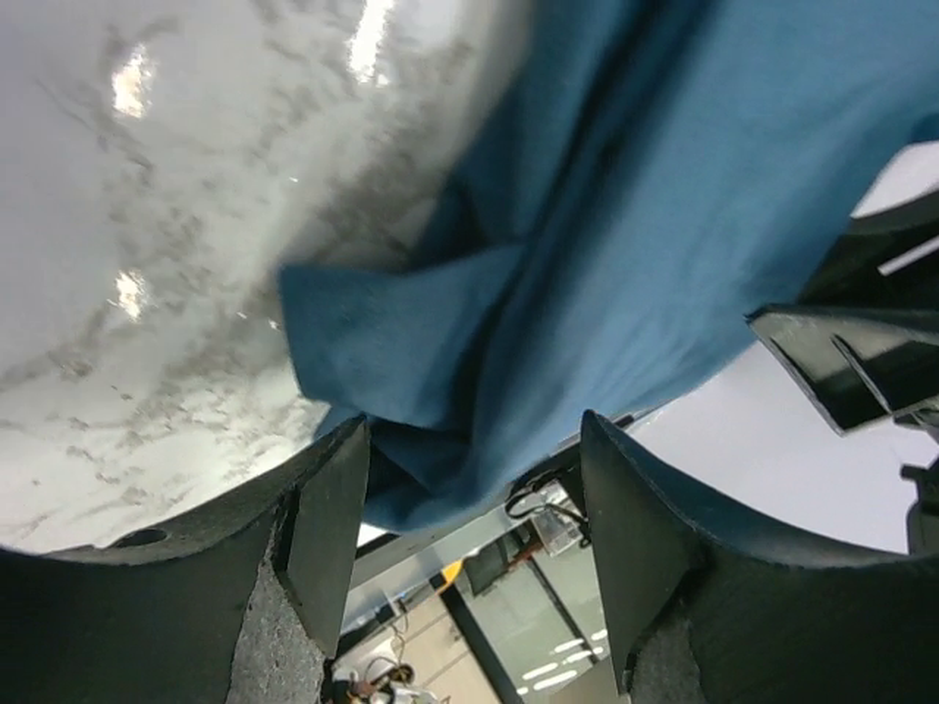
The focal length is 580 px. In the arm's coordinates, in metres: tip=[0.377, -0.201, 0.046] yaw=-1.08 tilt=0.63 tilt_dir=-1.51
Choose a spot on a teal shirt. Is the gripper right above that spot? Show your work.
Teal shirt: pixel (660, 191)
Going straight down, the gripper lands at: (471, 426)
Offset right in the picture: about 0.052 m
Offset up in the picture: about 0.050 m
Picture right, in the arm's axes = (cos(yaw), sin(yaw)) = (cos(-1.08), sin(-1.08)) = (0.471, -0.882)
Picture up, in the arm's axes = (-sin(yaw), cos(yaw)) = (0.882, 0.471)
Move = offset right * picture right + offset up * picture up = 0.052 * (0.471, -0.882) + 0.050 * (0.882, 0.471) = (0.069, -0.022) m
Goal = tip + move = (0.377, -0.201) + (0.069, -0.022) = (0.446, -0.223) m
Length of the move = sqrt(0.069^2 + (-0.022)^2) = 0.072 m
Lined up (within 0.02 m)? 0.072 >= 0.02, so no
